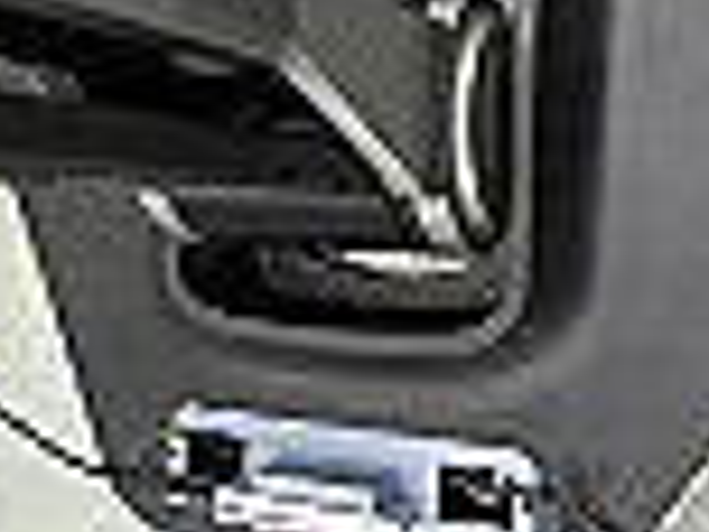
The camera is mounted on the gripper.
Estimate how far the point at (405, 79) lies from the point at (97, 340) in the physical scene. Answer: About 11.9 inches
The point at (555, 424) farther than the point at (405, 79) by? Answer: About 2.3 inches
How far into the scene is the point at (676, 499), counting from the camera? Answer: About 14.5 inches
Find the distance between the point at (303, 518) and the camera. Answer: About 16.8 inches
